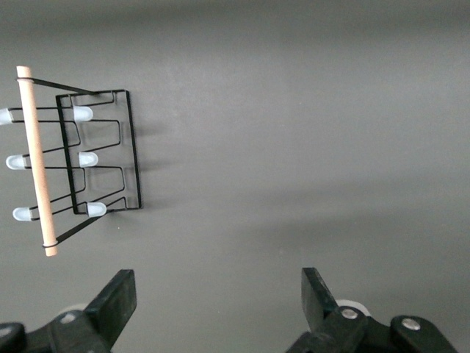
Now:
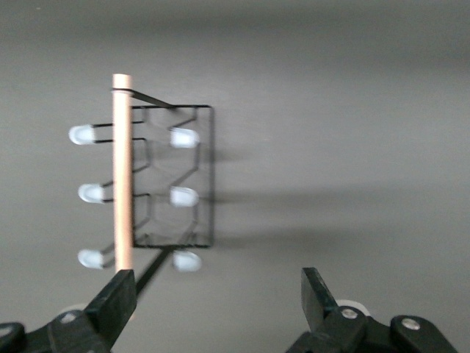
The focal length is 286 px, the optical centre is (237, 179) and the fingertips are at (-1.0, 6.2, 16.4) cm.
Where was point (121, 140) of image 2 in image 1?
[29, 121]
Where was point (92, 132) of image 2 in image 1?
[9, 114]
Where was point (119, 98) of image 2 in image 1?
[22, 85]
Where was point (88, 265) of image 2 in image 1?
[19, 219]
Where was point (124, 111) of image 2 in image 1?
[28, 96]
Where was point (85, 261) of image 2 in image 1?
[17, 215]
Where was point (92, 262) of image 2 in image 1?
[22, 216]
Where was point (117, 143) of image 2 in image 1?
[26, 123]
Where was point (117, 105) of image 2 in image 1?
[22, 91]
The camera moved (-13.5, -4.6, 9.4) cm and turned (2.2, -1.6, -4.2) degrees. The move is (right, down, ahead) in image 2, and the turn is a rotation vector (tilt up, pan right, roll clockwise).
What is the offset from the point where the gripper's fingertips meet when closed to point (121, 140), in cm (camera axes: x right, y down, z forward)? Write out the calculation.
Match in image 1: (29, 121)
Lens distortion: small
Corrected for the turn = (29, 121) rotated by (-2.2, 1.6, 4.2) degrees = (47, 119)
Disparity in x = 47 - 121 = -74 px
Pixels from centre = 47 - 237 = -190 px
Depth = (focal length * move right - pixels from centre * move ahead) / disparity = (286 * (-13.5) - (-190) * 9.4) / (-74) = (-3861 - (-1786)) / (-74) = -2075 / (-74) = 28.0 cm
Right of the camera = (x - centre x) * depth / focal length = (121 - 237) * 28.0 / 286 = -11.4 cm
Down from the camera = (y - centre y) * depth / focal length = (140 - 179) * 28.0 / 286 = -3.8 cm
From the fingertips = (right, down, depth) - fingertips = (-11.4, -3.8, 28.0) - (-1.0, 6.2, 16.4) = (-10.4, -10.0, 11.6) cm
Between the fingers? no
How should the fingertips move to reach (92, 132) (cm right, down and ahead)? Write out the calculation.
Match in image 1: (9, 114)
Lens distortion: small
Corrected for the turn = (9, 114) rotated by (-2.2, 1.6, 4.2) degrees = (28, 111)
Disparity in x = 28 - 92 = -64 px
Pixels from centre = 28 - 237 = -209 px
Depth = (focal length * move right - pixels from centre * move ahead) / disparity = (286 * (-13.5) - (-209) * 9.4) / (-64) = (-3861 - (-1964.6)) / (-64) = -1896.4 / (-64) = 29.6 cm
Right of the camera: about -15.1 cm
Down from the camera: about -5.0 cm
From the fingertips = (right, down, depth) - fingertips = (-15.1, -5.0, 29.6) - (-1.0, 6.2, 16.4) = (-14.1, -11.2, 13.2) cm
Between the fingers? no
